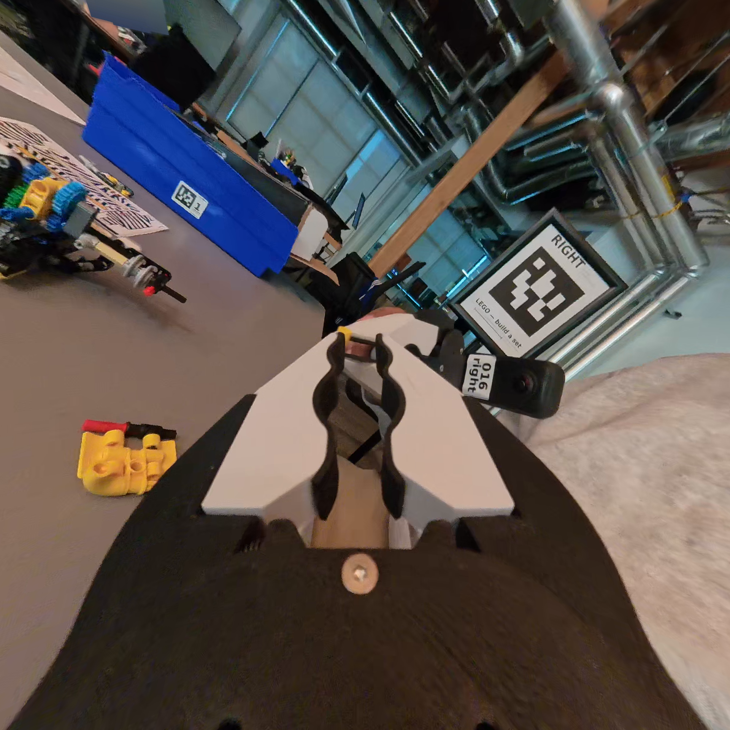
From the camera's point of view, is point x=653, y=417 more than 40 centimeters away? No
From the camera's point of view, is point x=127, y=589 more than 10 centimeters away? No
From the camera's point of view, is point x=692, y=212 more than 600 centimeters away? No
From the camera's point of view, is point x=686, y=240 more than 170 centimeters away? Yes
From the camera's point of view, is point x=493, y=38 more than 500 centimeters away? No
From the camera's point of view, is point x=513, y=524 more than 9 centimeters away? No
